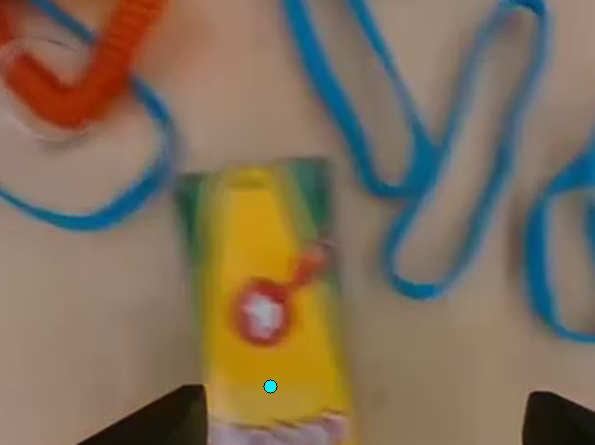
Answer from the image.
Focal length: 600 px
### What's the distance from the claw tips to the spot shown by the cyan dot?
2.2 cm

